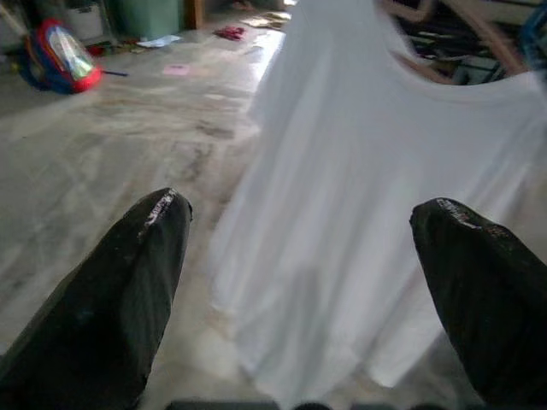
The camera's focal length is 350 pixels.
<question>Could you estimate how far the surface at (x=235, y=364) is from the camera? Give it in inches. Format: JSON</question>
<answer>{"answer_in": 31.1}</answer>
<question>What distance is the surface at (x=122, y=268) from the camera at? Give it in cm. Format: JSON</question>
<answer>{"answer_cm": 6.3}</answer>
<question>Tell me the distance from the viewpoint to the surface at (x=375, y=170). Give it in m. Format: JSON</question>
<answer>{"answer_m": 0.413}</answer>
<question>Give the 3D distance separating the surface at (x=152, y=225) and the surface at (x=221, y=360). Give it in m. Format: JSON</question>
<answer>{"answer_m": 0.808}</answer>
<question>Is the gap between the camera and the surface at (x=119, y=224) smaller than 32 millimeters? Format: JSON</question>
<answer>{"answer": false}</answer>
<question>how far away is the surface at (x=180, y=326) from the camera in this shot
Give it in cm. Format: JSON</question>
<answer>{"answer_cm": 83.5}</answer>
